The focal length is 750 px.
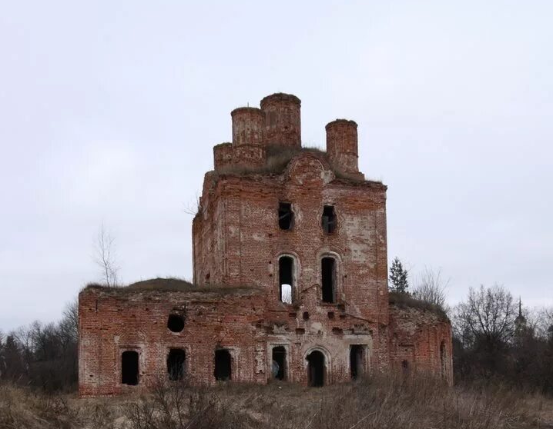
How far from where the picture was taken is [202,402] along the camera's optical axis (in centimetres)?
1110

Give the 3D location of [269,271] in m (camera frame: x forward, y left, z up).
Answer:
(24.25, 0.23, -1.83)

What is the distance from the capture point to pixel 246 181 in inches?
966

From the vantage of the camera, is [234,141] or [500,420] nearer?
[500,420]

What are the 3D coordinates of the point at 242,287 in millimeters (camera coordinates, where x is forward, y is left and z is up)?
(23148, 1053, -2266)

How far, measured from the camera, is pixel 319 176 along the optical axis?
2538 cm

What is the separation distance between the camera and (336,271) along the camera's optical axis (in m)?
25.1

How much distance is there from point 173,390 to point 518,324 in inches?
1585

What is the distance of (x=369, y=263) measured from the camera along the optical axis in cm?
2544

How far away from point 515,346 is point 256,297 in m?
25.4

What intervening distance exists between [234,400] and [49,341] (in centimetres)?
4722

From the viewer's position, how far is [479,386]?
783 inches

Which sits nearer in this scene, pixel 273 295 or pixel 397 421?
pixel 397 421

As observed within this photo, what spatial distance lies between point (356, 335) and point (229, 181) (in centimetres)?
650

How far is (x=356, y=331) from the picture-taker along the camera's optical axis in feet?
80.6

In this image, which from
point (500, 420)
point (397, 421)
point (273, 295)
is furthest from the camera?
point (273, 295)

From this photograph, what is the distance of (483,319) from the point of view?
47.3 m

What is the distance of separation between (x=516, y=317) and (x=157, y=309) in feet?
118

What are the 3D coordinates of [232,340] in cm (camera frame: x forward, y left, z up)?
(2267, 131, -380)

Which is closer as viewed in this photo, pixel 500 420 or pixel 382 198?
pixel 500 420

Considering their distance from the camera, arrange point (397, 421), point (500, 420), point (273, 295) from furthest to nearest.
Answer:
1. point (273, 295)
2. point (500, 420)
3. point (397, 421)

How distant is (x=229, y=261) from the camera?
78.3 ft

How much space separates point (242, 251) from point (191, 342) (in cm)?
347
